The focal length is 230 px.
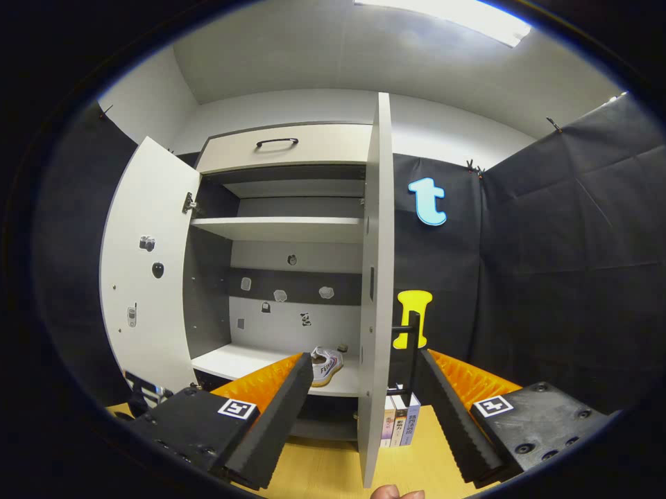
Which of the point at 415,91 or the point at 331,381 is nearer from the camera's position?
the point at 331,381

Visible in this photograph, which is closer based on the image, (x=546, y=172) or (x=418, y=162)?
(x=546, y=172)

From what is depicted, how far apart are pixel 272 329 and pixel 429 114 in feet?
6.026

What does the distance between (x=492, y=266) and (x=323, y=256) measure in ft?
2.567

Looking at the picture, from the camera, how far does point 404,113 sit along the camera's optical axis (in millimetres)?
1282

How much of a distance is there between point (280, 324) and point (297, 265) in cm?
24.3

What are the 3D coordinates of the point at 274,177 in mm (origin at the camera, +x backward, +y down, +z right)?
(-577, -226, -167)

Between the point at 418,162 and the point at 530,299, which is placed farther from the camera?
the point at 418,162

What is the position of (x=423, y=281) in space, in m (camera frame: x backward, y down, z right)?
(-0.942, 0.167, 0.408)

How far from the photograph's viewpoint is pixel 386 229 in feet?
0.668

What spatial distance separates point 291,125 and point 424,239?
0.789m

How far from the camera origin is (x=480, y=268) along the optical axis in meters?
0.929

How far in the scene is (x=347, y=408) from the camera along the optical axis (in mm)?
550

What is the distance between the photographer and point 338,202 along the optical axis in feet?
2.514

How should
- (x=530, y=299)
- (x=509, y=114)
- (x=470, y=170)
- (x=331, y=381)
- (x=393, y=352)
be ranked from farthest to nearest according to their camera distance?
(x=509, y=114) → (x=470, y=170) → (x=393, y=352) → (x=530, y=299) → (x=331, y=381)

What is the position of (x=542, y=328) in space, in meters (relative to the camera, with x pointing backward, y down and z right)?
(-0.473, 0.321, 0.724)

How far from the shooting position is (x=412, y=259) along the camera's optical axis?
0.963 m

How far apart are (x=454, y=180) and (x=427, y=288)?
69.3 cm

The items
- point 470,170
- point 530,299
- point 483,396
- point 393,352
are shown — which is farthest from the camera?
point 470,170

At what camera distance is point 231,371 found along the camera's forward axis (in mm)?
476

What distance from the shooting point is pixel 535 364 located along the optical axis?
44.0 centimetres

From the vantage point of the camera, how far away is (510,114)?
1206 mm

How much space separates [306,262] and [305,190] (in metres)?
0.273
